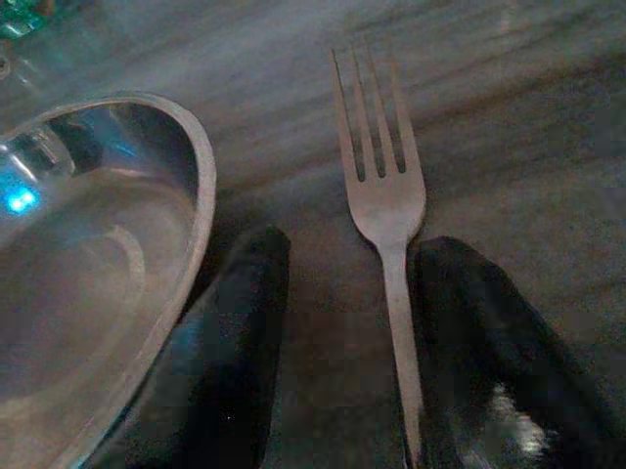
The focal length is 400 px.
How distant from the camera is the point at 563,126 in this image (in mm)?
108

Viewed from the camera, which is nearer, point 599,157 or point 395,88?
point 599,157

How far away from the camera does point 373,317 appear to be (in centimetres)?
9.1

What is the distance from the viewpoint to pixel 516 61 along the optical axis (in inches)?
5.00

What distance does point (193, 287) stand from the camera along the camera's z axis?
3.15 inches

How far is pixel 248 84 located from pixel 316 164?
0.074 meters

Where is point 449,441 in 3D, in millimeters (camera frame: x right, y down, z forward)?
(26, 40, 73)

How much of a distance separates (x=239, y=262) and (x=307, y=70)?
10.2cm

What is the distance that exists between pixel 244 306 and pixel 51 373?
9.0 cm

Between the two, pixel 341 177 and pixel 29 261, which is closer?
pixel 341 177

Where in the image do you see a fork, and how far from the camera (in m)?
(383, 205), 0.116 m

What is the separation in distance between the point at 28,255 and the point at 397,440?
0.159 metres

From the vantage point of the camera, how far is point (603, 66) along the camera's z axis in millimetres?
114

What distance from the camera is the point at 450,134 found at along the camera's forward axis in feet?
0.384

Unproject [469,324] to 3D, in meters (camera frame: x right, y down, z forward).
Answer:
(0.030, 0.018, 0.074)

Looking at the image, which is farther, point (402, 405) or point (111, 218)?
point (111, 218)

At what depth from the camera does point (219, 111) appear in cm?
17.2

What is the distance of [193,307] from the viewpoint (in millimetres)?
77
